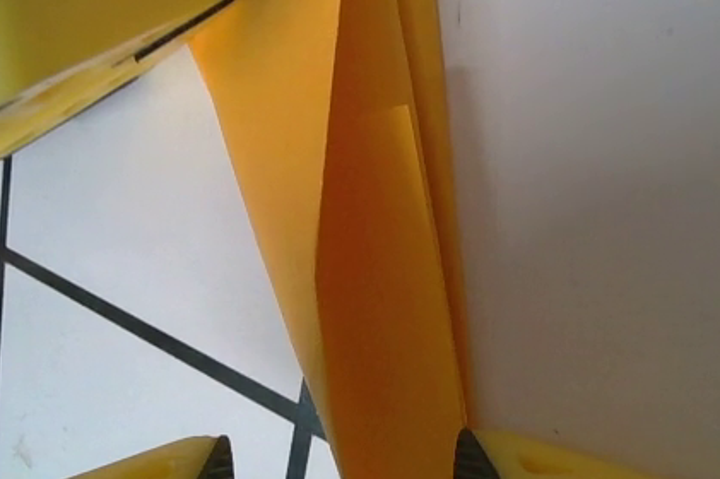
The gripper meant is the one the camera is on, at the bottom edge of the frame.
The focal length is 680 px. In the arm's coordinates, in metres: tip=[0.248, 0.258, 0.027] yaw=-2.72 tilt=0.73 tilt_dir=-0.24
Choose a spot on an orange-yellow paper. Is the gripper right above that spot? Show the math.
Orange-yellow paper: pixel (324, 76)
Spot straight below the gripper: (390, 441)
Gap right in the picture: about -0.007 m
Gap up in the picture: about 0.056 m
Picture right, in the arm's axes = (cos(yaw), sin(yaw)) = (cos(-2.72), sin(-2.72)) = (-0.912, -0.409)
Picture up, in the arm's axes = (-sin(yaw), cos(yaw)) = (0.409, -0.912)
Move = gap right * picture right + gap up * picture up = -0.007 * (-0.912, -0.409) + 0.056 * (0.409, -0.912) = (0.029, -0.048) m
Goal = tip + move = (0.248, 0.258) + (0.029, -0.048) = (0.277, 0.210) m
Length of the move = sqrt(0.029^2 + (-0.048)^2) = 0.056 m
Lined up (within 0.02 m)? 0.056 >= 0.02, so no
